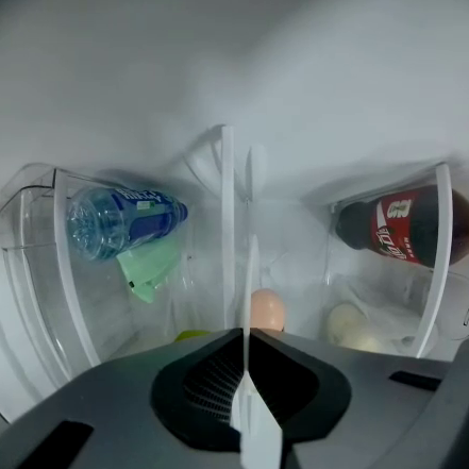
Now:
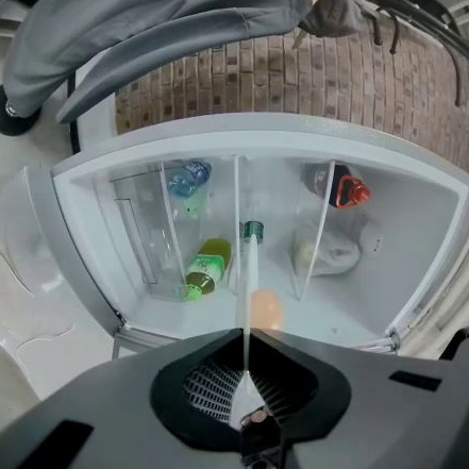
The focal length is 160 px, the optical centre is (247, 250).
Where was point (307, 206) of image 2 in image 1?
[343, 271]
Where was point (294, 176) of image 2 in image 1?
[318, 224]
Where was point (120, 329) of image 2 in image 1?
out of view
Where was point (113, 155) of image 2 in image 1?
moved
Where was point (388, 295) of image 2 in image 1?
out of view
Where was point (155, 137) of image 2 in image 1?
moved
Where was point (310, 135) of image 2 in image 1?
moved
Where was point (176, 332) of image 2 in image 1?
out of view
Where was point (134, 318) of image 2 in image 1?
out of view
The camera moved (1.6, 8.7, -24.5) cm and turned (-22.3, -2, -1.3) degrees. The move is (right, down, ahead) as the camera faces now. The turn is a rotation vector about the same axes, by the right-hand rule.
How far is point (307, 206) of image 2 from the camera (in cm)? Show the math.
In image 1: (343, 271)
Lens distortion: too large to triangulate
Estimated depth ~ 61.1 cm
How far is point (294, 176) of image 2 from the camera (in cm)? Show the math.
In image 1: (318, 224)
Lens distortion: too large to triangulate
Estimated depth ~ 55.5 cm
